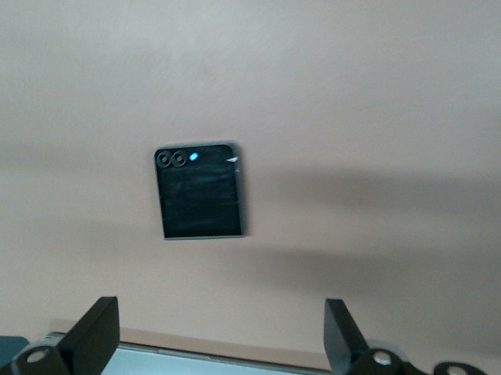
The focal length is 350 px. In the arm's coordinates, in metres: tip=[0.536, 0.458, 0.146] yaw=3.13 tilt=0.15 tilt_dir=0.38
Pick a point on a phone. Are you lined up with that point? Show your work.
Phone: pixel (197, 176)
Going straight down, the gripper lands at: (257, 218)
Error right in the image ≈ -0.051 m
Error up in the image ≈ 0.038 m
Image right, in the arm's axes = (cos(yaw), sin(yaw)) = (cos(3.13), sin(3.13)) = (-1.000, 0.012)
Image up, in the arm's axes = (-sin(yaw), cos(yaw)) = (-0.012, -1.000)
Move = error right · image right + error up · image up = -0.051 · (-1.000, 0.012) + 0.038 · (-0.012, -1.000) = (0.051, -0.039) m
Goal = tip + move = (0.536, 0.458) + (0.051, -0.039) = (0.587, 0.419) m
Distance to move = √(0.051² + (-0.039)²) = 0.064 m
Lined up (within 0.02 m)? 0.064 ≥ 0.02, so no
